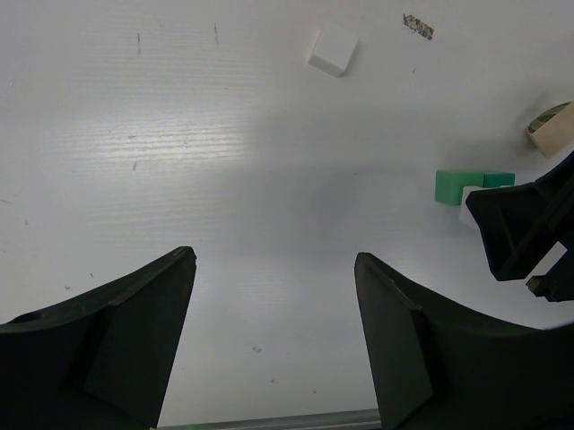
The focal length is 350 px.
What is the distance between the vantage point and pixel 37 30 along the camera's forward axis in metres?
0.28

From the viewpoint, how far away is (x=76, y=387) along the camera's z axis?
68 millimetres

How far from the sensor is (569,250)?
18.7cm

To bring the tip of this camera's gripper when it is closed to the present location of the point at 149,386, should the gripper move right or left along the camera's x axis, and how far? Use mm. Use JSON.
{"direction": "left", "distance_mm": 35}

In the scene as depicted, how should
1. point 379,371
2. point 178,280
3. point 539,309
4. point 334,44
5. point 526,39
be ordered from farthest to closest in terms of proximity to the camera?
point 539,309 > point 526,39 > point 334,44 > point 178,280 > point 379,371

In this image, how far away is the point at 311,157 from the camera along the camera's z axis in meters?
0.32

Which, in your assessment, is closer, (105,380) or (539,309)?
(105,380)

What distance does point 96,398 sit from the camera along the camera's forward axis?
75mm

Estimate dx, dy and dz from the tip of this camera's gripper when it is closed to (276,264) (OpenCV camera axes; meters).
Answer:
(-0.004, 0.028, 0.189)

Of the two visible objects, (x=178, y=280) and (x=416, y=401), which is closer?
(x=416, y=401)

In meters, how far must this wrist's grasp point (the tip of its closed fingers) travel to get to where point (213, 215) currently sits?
0.19

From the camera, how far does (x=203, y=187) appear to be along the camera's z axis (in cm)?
31.8

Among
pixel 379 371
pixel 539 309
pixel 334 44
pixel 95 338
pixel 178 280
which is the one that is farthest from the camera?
pixel 539 309

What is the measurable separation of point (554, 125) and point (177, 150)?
33.7 cm

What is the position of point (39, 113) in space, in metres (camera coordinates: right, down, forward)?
(-0.209, -0.089, 0.294)

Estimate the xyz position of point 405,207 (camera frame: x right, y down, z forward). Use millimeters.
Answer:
(114, -10, 338)

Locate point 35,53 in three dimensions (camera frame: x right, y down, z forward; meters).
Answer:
(-0.205, -0.135, 0.284)

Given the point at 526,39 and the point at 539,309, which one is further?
the point at 539,309

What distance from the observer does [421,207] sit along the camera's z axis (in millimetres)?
339

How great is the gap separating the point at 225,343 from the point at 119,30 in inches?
11.72

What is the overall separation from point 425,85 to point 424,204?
11.0cm

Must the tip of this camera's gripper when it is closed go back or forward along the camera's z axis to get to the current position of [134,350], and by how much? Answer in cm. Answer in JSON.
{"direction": "back", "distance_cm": 5.6}

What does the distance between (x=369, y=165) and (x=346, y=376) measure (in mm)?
223

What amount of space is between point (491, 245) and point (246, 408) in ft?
0.95

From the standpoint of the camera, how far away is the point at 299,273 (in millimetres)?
343

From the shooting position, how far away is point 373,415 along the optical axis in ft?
1.26

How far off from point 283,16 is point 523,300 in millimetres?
369
